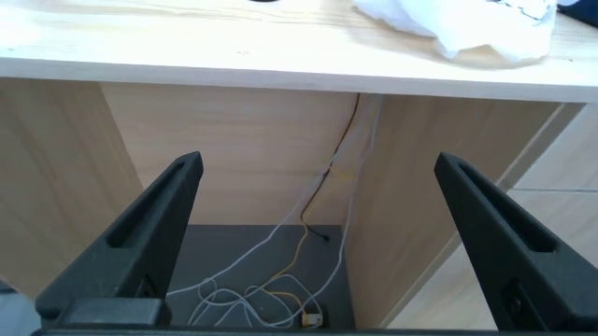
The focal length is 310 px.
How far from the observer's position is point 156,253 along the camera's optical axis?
0.287ft

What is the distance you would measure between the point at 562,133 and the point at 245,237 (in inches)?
38.17

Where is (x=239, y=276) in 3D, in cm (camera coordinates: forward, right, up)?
(104.3, -19.3, -35.0)

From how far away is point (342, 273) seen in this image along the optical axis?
3.525 ft

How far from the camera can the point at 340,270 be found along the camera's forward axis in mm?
1078

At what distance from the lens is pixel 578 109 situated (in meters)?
0.314

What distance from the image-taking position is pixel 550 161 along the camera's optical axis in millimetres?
374

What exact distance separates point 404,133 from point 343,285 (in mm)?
616

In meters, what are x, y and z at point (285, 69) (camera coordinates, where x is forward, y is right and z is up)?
(0.269, -0.010, 0.091)

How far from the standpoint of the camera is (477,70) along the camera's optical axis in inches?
11.55

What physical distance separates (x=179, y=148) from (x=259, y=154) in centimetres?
22.8

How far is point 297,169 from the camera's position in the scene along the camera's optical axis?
968 millimetres

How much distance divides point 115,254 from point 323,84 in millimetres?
238

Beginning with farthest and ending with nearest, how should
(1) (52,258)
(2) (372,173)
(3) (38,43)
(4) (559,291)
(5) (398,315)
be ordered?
(2) (372,173)
(5) (398,315)
(1) (52,258)
(3) (38,43)
(4) (559,291)

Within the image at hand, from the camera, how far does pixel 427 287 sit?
0.589m

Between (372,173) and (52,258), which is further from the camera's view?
(372,173)

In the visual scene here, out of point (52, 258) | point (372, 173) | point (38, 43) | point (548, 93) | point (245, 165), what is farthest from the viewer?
point (245, 165)

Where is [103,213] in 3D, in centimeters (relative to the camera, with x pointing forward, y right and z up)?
(74.8, -47.2, -9.7)

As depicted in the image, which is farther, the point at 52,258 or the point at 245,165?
the point at 245,165

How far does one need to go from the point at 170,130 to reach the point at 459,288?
78.1 cm

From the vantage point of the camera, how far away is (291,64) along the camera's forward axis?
0.899 ft

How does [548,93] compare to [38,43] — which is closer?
[38,43]

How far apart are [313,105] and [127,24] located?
0.549m
